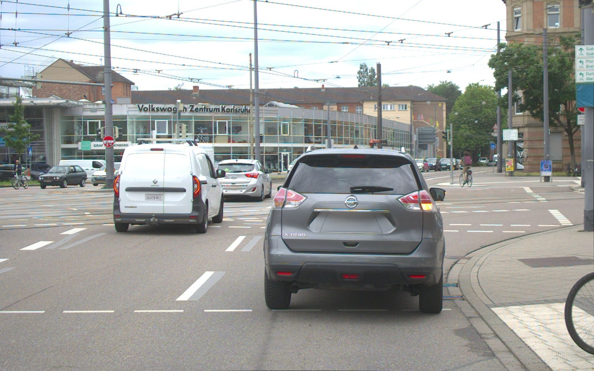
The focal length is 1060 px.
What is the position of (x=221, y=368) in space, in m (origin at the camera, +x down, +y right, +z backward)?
(1.39, -0.55, -7.90)

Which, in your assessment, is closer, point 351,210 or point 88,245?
point 351,210

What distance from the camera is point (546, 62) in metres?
78.7

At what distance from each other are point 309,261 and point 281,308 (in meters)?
0.55

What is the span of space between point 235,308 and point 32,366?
3628mm

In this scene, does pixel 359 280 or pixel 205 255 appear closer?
pixel 359 280

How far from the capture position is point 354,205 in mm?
9749

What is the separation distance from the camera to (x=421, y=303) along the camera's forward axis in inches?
430

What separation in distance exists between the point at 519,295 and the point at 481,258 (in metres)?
4.64

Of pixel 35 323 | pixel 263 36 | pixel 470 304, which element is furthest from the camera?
pixel 263 36

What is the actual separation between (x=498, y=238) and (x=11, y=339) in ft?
43.4

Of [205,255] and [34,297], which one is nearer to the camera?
[34,297]

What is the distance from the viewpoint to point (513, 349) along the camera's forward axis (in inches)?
352

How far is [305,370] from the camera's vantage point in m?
7.95

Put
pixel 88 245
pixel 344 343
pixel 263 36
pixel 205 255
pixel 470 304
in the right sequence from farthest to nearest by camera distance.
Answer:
pixel 263 36 → pixel 88 245 → pixel 205 255 → pixel 470 304 → pixel 344 343

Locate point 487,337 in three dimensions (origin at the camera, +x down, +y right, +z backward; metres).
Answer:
(1.39, 1.73, -9.52)

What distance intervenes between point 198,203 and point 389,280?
10.9m

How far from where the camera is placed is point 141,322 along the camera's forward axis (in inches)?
402

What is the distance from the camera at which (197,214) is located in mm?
20198

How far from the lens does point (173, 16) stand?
3078 centimetres

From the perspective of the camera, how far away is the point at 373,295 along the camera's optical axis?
33.1 feet

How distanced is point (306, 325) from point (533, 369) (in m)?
2.71

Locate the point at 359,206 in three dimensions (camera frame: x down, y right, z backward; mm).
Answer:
(230, 592, -9766)
